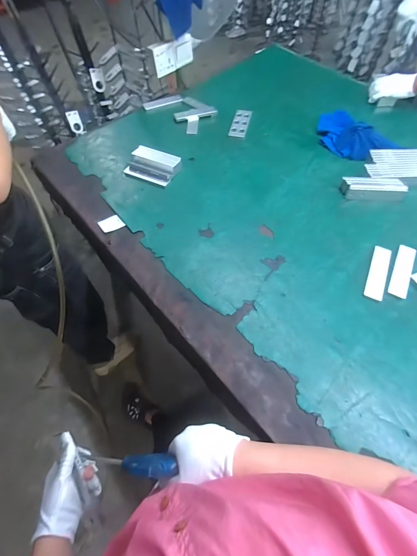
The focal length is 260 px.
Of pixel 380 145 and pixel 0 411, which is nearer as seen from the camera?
pixel 380 145

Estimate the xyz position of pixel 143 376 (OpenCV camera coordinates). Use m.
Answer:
(-0.298, 0.452, 1.215)

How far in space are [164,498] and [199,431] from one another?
0.089 m

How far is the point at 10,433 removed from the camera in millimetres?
1214

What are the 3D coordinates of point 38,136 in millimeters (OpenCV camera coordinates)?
(-1058, -882, 1649)

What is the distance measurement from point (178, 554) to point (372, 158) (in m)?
0.971

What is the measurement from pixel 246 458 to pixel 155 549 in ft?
0.494

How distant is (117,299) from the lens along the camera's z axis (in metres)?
1.378

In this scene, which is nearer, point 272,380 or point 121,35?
point 272,380

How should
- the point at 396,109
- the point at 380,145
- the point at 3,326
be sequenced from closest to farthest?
1. the point at 380,145
2. the point at 396,109
3. the point at 3,326

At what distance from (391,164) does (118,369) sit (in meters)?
1.314

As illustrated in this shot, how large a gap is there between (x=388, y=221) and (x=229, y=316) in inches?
19.97

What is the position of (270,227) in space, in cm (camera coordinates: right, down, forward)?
(16.9, -13.6, 72.0)

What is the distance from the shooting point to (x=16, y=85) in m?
1.441

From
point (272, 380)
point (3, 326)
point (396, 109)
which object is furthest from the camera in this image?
point (3, 326)

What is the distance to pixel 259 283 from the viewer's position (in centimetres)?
64.3

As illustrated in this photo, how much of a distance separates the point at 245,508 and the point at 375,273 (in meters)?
0.590

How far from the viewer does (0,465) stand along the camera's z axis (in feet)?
3.792

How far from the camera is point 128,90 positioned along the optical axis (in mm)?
1680

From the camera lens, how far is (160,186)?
81.3 centimetres

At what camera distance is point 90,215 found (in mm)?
760

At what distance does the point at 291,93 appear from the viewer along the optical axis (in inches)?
42.30

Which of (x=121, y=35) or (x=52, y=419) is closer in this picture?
(x=52, y=419)
